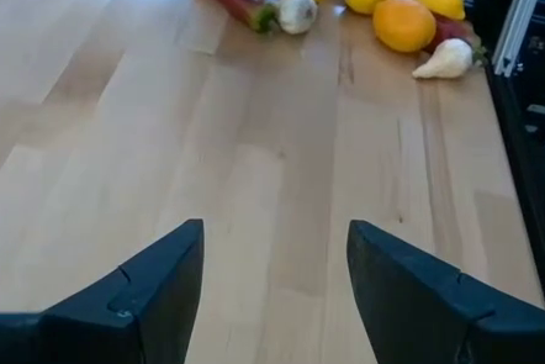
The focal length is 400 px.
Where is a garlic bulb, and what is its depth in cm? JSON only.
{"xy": [297, 4], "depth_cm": 45.1}
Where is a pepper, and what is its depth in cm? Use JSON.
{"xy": [248, 8], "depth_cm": 46.1}
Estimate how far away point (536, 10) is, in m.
0.542
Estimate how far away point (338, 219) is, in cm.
34.7
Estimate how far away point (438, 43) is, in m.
0.476
